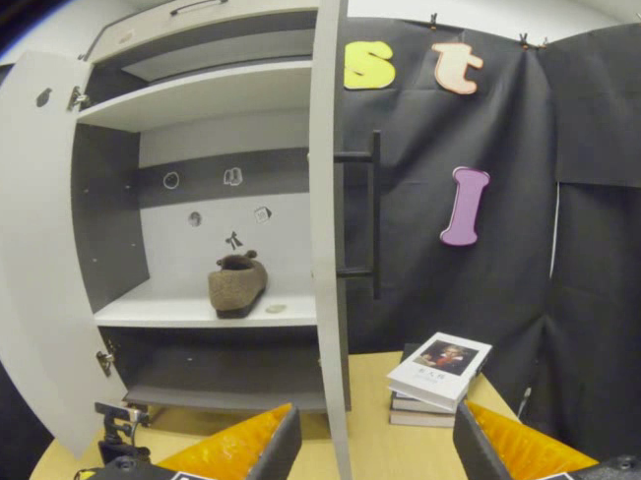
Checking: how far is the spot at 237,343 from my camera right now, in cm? approx. 74.9 cm
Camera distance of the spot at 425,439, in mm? approx. 483 mm
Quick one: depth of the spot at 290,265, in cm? approx. 76.6 cm
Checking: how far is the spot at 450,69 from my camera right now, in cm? approx. 93.0 cm
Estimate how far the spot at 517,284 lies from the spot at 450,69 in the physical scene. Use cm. approx. 96.4 cm
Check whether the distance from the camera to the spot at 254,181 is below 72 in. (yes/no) yes
